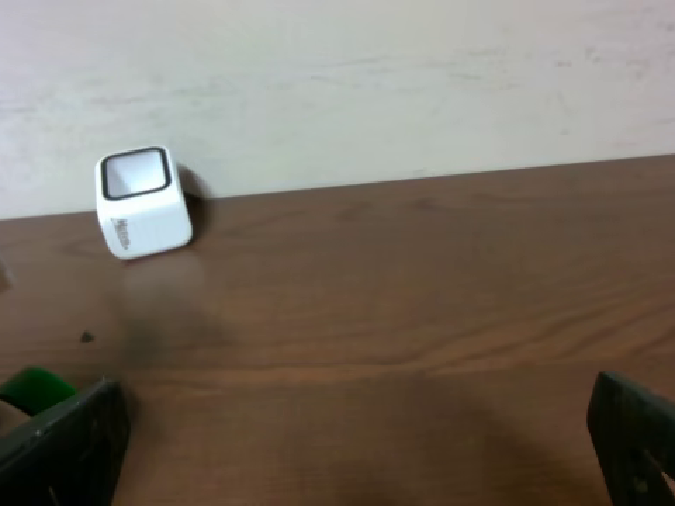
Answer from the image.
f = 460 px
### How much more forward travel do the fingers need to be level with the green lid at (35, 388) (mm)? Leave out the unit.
124

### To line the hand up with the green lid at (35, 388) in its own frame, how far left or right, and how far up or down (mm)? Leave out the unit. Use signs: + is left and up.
177, -103

